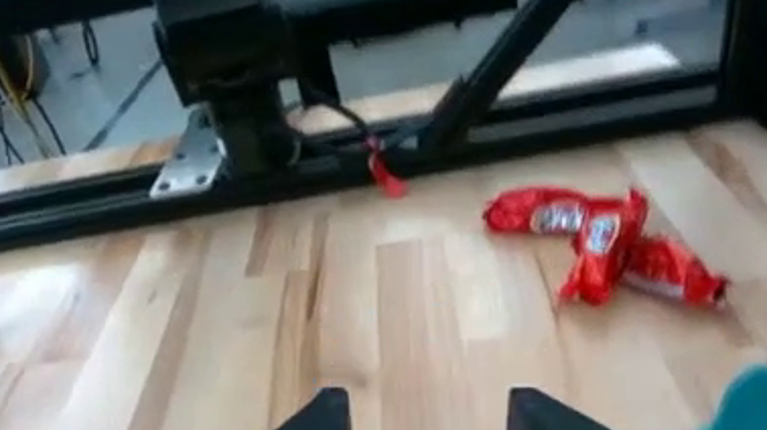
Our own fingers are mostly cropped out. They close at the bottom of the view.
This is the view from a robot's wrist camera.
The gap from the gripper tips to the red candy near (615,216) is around 27.7 centimeters.
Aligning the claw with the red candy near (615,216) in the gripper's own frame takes 12.0 centimeters right and 2.2 centimeters down.
